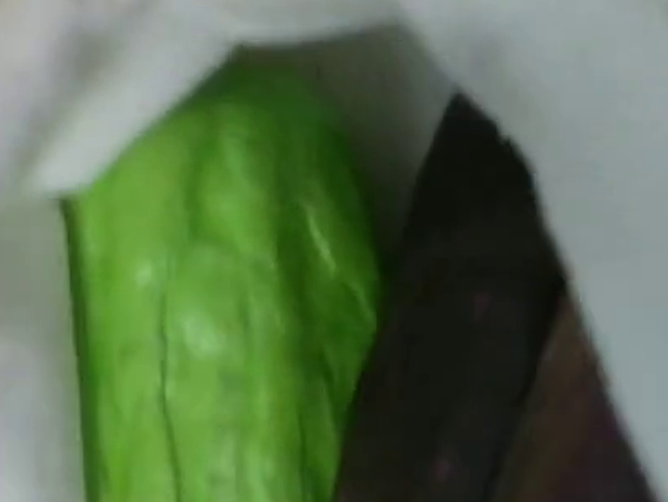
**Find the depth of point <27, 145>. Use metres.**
Close to 0.165 metres.

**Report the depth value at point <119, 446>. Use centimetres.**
17.9 centimetres from the camera.

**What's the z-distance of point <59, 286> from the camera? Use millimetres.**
The camera is 178 millimetres from point <59, 286>.

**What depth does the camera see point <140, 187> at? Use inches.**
Maybe 6.9 inches.

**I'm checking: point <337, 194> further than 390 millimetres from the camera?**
No.

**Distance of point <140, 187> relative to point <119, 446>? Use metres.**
Approximately 0.031 metres.

